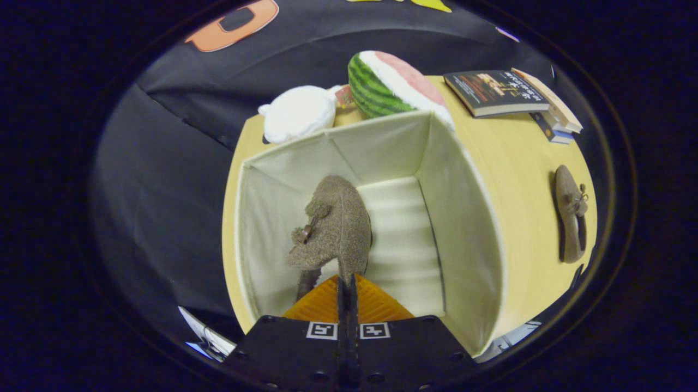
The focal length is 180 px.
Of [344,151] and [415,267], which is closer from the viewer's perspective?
[344,151]

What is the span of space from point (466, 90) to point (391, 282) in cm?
48.2

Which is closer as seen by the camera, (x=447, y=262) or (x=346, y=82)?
(x=447, y=262)

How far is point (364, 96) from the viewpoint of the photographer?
0.242m

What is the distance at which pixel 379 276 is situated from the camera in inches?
9.01

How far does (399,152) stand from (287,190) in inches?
6.10

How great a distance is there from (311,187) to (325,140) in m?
0.114

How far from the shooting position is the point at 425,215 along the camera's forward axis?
0.813ft

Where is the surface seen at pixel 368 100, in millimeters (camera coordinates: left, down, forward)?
(-23, -182, 241)

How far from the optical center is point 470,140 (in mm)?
275

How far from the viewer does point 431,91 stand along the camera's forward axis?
0.199 m

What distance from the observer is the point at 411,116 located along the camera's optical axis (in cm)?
13.2

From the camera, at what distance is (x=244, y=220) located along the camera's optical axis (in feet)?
0.471

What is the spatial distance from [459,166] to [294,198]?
0.679 ft

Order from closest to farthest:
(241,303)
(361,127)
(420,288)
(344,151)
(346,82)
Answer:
(361,127)
(344,151)
(420,288)
(241,303)
(346,82)

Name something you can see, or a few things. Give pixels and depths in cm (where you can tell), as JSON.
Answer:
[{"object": "watermelon plush", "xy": [381, 81], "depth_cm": 19.9}, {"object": "white plush toy", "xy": [297, 114], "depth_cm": 26.7}, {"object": "open storage box", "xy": [463, 228], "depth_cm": 13.4}, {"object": "tabletop", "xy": [507, 179]}]

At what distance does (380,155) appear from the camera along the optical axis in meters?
0.196

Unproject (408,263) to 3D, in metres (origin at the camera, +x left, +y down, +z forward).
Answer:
(-0.077, 0.105, 0.227)
